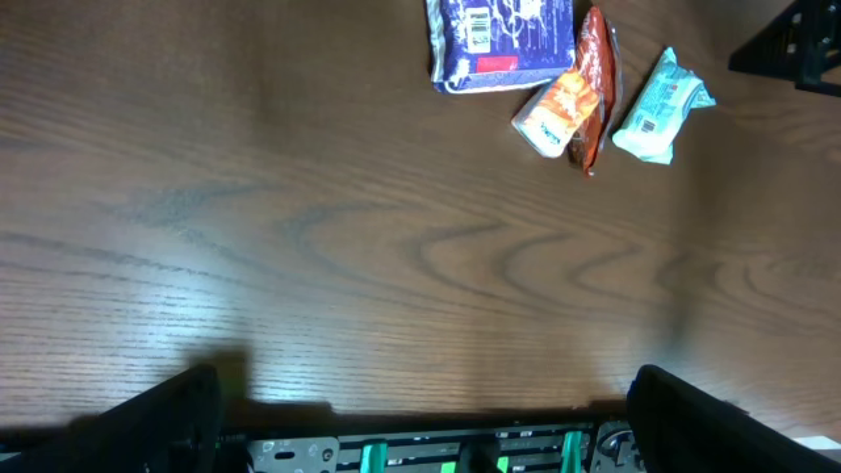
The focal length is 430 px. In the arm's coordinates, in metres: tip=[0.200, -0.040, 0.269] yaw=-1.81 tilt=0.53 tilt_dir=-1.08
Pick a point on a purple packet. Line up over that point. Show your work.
Purple packet: at (503, 41)
Spot straight below the gripper: (284, 242)
Gap right in the picture ≈ 0.169 m
Gap up in the picture ≈ 0.166 m
Picture right, in the arm's axes = (cos(yaw), sin(yaw)) = (cos(-1.81), sin(-1.81)) = (-0.237, -0.972)
Picture up, in the arm's axes = (-sin(yaw), cos(yaw)) = (0.972, -0.237)
Move = gap right × picture right + gap up × picture up = 0.169 × (-0.237, -0.972) + 0.166 × (0.972, -0.237) = (0.121, -0.204) m
New position = tip + move = (0.200, -0.040) + (0.121, -0.204) = (0.321, -0.244) m
Distance to move = √(0.121² + (-0.204)²) = 0.237 m
Lined up already (within 0.02 m)? 0.237 ≥ 0.02, so no
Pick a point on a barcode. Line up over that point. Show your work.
Barcode: at (477, 28)
Spot straight below the gripper: (284, 242)
Gap right in the picture ≈ 0.143 m
Gap up in the picture ≈ 0.172 m
Picture right, in the arm's axes = (cos(yaw), sin(yaw)) = (cos(-1.81), sin(-1.81)) = (-0.237, -0.972)
Picture up, in the arm's axes = (-sin(yaw), cos(yaw)) = (0.972, -0.237)
Move = gap right × picture right + gap up × picture up = 0.143 × (-0.237, -0.972) + 0.172 × (0.972, -0.237) = (0.133, -0.180) m
New position = tip + move = (0.200, -0.040) + (0.133, -0.180) = (0.333, -0.220) m
Distance to move = √(0.133² + (-0.180)²) = 0.224 m
Lined up already (within 0.02 m)? 0.224 ≥ 0.02, so no
